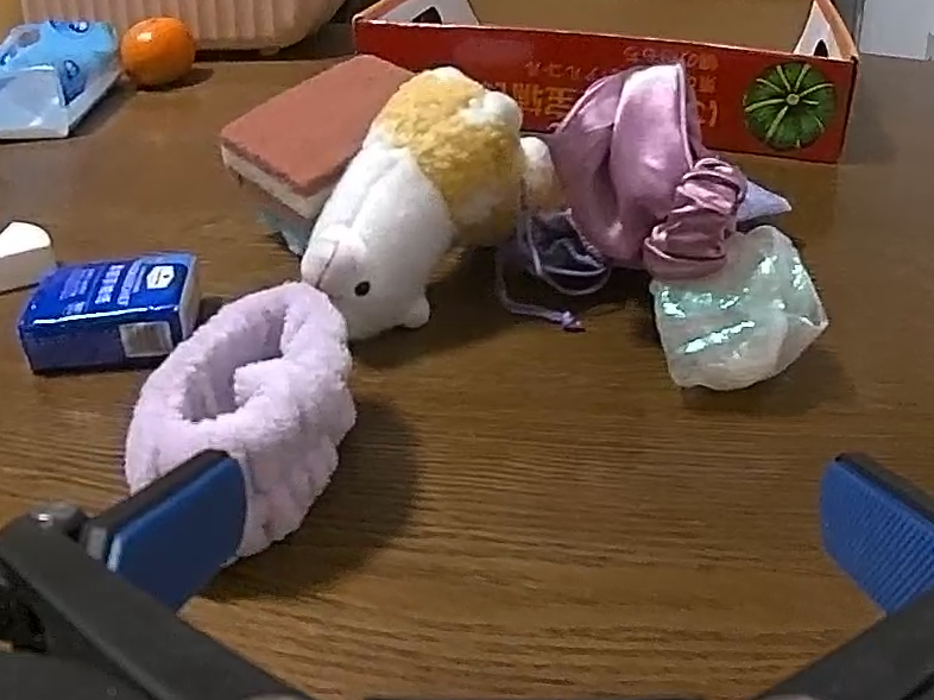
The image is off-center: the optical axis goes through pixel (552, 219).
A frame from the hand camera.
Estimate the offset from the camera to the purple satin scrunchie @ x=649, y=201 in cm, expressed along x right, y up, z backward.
(4.2, 1.9, -32.6)
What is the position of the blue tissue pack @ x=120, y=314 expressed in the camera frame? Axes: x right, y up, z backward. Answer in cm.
(-16.9, -2.5, -33.2)
